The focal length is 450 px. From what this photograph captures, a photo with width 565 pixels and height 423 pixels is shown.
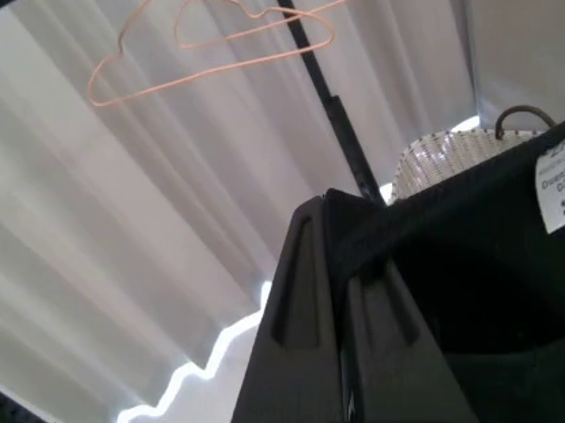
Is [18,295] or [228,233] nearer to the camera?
[18,295]

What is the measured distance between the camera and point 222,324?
1487mm

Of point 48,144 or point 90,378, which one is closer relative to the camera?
point 48,144

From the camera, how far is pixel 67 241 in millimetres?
1166

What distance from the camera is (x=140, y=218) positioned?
4.090 ft

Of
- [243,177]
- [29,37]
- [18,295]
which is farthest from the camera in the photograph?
[243,177]

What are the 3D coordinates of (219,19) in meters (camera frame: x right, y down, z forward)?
(-0.165, -0.509, 1.193)

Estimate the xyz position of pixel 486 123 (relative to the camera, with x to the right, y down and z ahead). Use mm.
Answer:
(835, -361, 1809)

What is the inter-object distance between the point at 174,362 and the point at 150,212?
51.8 cm

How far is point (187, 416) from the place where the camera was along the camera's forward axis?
1.36 meters

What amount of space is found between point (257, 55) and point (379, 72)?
1.521 ft

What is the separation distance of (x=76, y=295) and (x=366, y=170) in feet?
2.83

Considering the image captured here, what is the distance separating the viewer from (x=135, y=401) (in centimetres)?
140.0

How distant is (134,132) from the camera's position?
117.0cm

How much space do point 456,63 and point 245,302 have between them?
47.10 inches

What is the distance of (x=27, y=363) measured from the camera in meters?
1.20

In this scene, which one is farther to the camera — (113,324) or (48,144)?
(113,324)

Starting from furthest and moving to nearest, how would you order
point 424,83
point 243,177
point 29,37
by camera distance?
1. point 424,83
2. point 243,177
3. point 29,37

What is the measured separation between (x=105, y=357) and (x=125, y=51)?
86.1 cm

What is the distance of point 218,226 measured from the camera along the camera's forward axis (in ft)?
4.53

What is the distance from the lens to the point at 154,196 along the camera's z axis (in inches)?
48.98

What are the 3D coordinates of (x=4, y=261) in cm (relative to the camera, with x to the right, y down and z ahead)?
(-68.4, 12.5, 109.9)

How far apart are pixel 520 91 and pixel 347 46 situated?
0.71 metres
